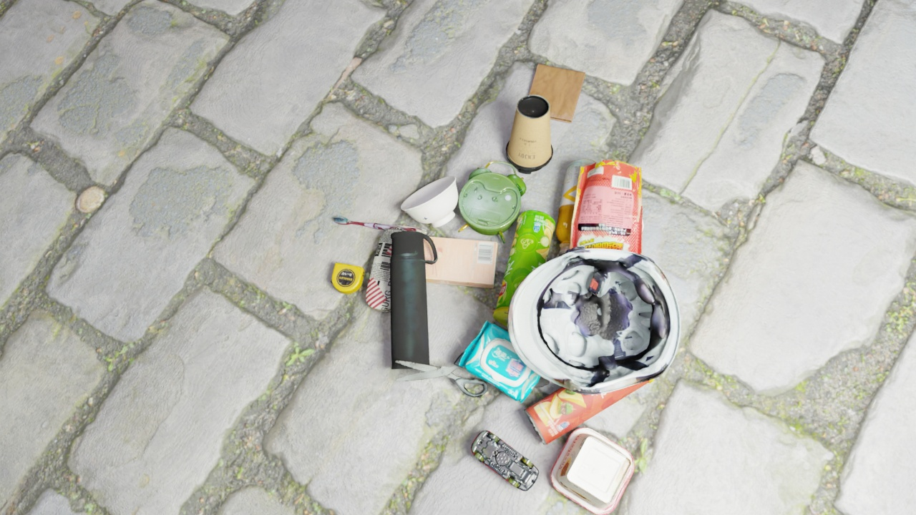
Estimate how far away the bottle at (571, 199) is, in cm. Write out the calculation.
Edges: (587, 159), (559, 253)
Actual size across the view ~ 18.1 cm
Size in pixels = sqrt((587 - 559)**2 + (253 - 159)**2) = 98 px
Focal length ~ 660 px
Distance from the camera = focal length * actual size / size in pixels = 660 * 18.1 / 98 = 121.9 cm
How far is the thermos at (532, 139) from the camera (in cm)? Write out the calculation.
Edges: (525, 96), (531, 172)
Actual size across the view ~ 14.5 cm
Size in pixels = sqrt((531 - 525)**2 + (172 - 96)**2) = 76 px
Distance from the camera = focal length * actual size / size in pixels = 660 * 14.5 / 76 = 125.9 cm
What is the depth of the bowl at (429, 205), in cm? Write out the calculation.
Edges: (401, 203), (457, 203)
Actual size across the view ~ 10.6 cm
Size in pixels = 457 - 401 = 56 px
Distance from the camera = focal length * actual size / size in pixels = 660 * 10.6 / 56 = 124.9 cm
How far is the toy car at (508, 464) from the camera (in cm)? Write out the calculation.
Edges: (475, 438), (534, 482)
Actual size across the view ~ 12.4 cm
Size in pixels = sqrt((534 - 475)**2 + (482 - 438)**2) = 74 px
Distance from the camera = focal length * actual size / size in pixels = 660 * 12.4 / 74 = 110.6 cm
